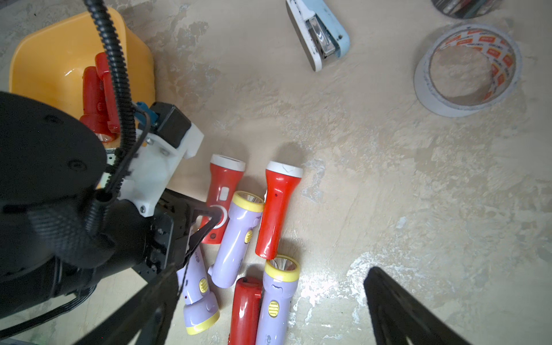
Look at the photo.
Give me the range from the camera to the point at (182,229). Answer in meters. 0.180 meters
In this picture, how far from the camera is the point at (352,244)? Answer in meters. 0.256 meters
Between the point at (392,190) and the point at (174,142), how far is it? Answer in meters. 0.259 meters
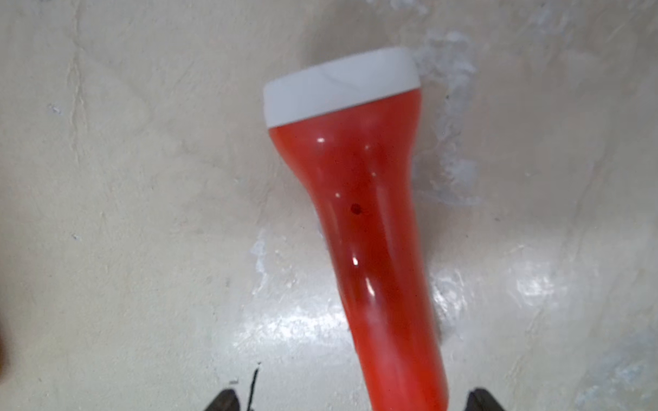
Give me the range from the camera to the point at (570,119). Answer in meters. 0.124 meters
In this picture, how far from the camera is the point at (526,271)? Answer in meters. 0.139 meters
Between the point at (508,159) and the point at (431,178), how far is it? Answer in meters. 0.029 meters
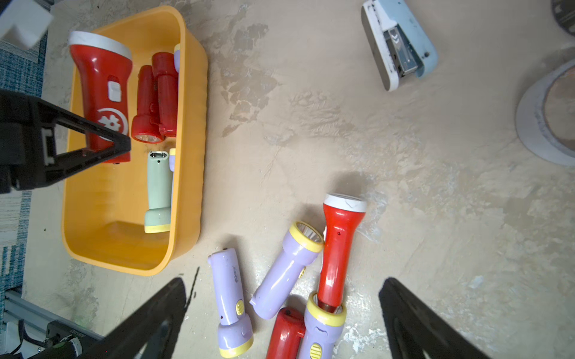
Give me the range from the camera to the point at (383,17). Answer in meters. 0.232 meters
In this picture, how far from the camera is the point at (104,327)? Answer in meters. 0.396 meters
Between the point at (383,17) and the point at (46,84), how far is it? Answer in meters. 0.781 meters
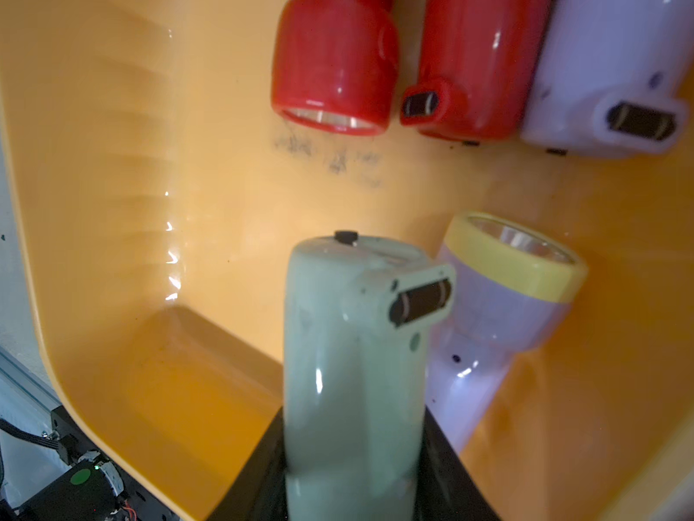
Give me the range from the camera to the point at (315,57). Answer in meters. 0.094 meters
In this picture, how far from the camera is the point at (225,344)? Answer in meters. 0.212 meters
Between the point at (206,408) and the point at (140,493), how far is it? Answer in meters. 0.235 meters
